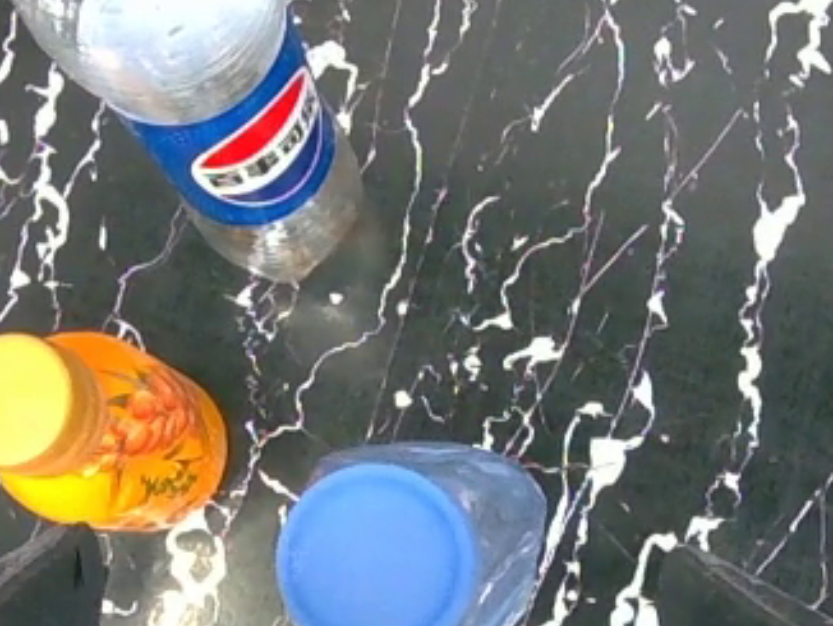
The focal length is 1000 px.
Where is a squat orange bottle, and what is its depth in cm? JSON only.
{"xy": [95, 430], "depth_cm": 29.2}
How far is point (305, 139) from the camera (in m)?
0.304
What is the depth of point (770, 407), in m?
0.368
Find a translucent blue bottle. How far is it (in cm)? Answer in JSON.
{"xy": [407, 558], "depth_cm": 15.8}
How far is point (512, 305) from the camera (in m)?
0.387
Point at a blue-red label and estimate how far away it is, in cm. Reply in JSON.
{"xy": [254, 162], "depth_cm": 29.1}
